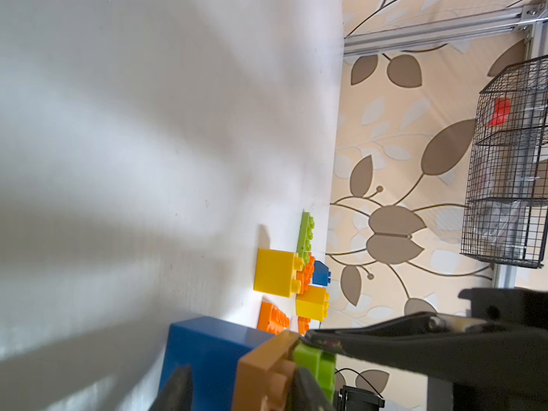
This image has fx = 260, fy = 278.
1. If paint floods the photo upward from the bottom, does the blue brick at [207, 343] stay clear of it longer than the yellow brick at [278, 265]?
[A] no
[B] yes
[A]
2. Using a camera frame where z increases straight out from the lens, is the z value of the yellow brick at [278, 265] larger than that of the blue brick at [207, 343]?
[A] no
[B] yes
[B]
